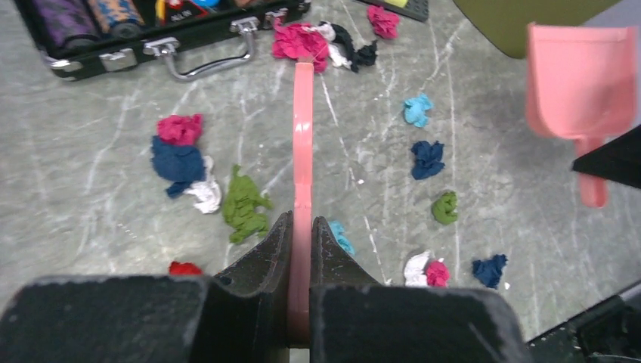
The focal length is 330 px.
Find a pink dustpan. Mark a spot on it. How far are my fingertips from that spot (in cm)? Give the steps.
Where the fingertips would meet: pixel (306, 221), depth ~ 14.9 cm
Pink dustpan: pixel (581, 58), depth ~ 38.7 cm
Forward = object depth - fingertip depth = 38.7 - 14.9 = 23.8 cm
Right of the fingertips ~ 32.1 cm
Down from the fingertips ~ -16.7 cm
Total distance = sqrt(forward**2 + right**2 + down**2) = sqrt(23.8**2 + 32.1**2 + (-16.7)**2) = 43.3 cm
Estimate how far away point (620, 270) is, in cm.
50.5
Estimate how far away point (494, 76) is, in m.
0.528
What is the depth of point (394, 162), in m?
0.427
